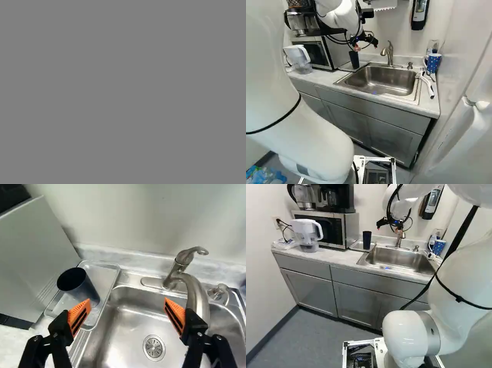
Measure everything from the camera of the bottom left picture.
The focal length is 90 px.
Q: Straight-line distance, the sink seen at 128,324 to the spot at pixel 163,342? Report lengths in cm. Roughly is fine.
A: 20
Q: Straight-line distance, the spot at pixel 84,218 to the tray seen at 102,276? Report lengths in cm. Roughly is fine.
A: 27
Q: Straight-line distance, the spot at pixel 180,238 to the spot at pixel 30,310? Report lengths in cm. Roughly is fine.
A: 61
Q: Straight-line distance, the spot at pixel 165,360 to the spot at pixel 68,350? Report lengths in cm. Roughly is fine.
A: 43
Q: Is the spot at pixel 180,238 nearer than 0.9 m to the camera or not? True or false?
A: True
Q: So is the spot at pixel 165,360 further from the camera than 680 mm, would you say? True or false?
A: False
